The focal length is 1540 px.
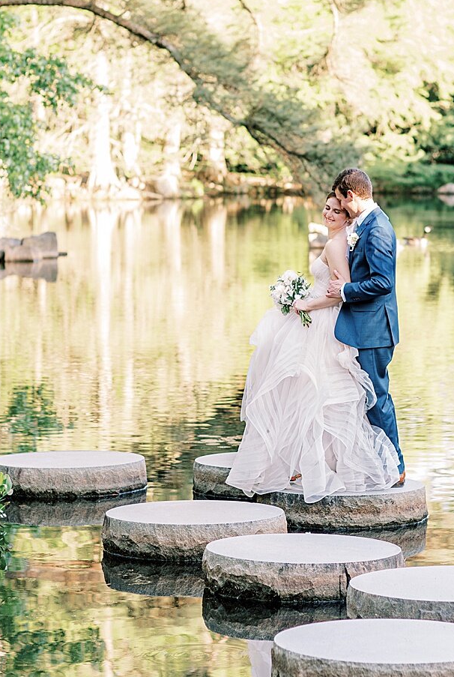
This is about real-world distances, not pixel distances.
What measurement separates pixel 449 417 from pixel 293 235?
75.9ft

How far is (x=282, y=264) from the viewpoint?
25.9m

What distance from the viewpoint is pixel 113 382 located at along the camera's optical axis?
1370 cm

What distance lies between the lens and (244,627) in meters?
6.53

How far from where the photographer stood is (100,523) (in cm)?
847

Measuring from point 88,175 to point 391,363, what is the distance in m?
41.2

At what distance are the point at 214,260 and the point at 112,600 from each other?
20.3m

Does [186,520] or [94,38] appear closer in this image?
[186,520]

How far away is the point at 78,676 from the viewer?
229 inches

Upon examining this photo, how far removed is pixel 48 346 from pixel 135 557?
8764mm

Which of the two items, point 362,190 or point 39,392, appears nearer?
point 362,190

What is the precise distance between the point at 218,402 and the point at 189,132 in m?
44.5

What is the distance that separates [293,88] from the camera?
25.3 meters

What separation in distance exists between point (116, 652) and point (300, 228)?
32081 mm

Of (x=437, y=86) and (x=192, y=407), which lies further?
(x=437, y=86)

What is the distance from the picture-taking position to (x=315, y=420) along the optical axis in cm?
815

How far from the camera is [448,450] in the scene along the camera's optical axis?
10.6m

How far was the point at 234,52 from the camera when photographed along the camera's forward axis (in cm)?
2506

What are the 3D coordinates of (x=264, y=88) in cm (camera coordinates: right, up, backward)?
(62, 408, -2500)

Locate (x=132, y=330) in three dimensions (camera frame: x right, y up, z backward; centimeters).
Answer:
(-107, 10, -1764)

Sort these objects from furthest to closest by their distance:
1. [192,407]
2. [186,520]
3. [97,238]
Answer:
[97,238], [192,407], [186,520]

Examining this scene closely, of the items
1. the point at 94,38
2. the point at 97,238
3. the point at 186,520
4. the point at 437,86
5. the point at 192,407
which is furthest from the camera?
the point at 437,86

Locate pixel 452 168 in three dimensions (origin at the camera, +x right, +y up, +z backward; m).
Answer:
(8.98, 6.76, -60.64)
